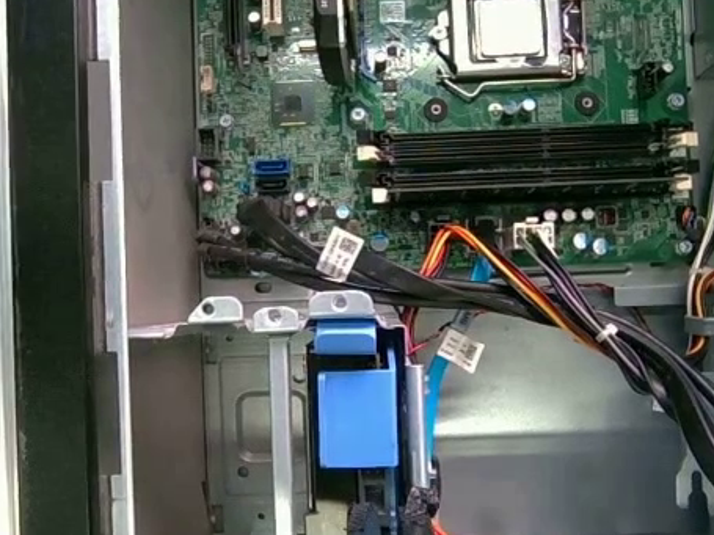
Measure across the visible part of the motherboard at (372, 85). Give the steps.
True size ≈ 24.3 cm
Endpoints: (196, 85), (686, 85)
Size in the image = 686 − 196 = 490 px
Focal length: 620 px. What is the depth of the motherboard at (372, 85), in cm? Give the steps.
Distance = focal length × true size / size in the image = 620 × 24.3 / 490 = 30.7 cm
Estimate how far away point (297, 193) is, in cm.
30.3
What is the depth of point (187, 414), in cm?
28.9
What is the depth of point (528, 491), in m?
0.319
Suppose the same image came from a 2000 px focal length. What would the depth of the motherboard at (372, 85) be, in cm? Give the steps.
Distance = focal length × true size / size in the image = 2000 × 24.3 / 490 = 99.2 cm
